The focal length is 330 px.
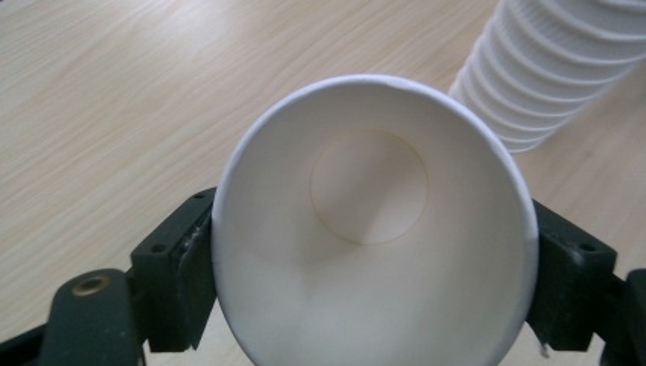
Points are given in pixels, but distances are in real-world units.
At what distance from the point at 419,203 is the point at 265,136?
70mm

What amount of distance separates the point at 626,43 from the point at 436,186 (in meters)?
0.122

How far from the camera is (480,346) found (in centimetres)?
7.7

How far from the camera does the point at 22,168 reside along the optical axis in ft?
0.763

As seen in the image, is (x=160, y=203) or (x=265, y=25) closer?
(x=160, y=203)

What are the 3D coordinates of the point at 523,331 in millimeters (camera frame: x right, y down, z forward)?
(121, 90, 198)

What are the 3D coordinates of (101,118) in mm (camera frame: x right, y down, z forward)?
(-169, -50, 250)

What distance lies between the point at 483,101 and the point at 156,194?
0.230 m

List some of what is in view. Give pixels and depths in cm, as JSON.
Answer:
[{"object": "white cup", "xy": [369, 246], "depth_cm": 13.1}]

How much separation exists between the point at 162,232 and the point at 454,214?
7.9 cm

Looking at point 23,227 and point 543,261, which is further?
point 23,227

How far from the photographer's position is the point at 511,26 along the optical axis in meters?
0.177

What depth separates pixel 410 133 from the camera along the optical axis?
9.7 centimetres

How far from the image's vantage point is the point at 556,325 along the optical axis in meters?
0.068

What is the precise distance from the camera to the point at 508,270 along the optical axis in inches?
3.06

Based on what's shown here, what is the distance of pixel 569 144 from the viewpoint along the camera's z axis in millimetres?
247

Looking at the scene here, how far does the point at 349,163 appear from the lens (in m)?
0.122

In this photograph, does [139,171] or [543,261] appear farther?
[139,171]
